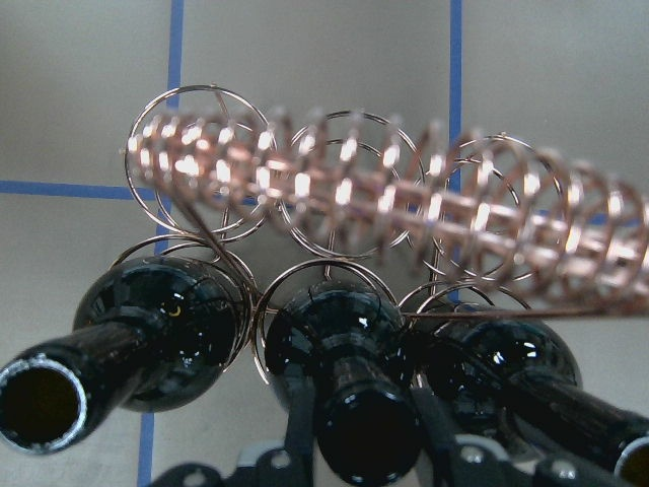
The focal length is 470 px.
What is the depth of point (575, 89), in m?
0.405
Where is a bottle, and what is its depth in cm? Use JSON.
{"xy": [160, 324], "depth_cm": 18.2}
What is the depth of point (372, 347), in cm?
19.0
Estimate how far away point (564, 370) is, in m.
0.202
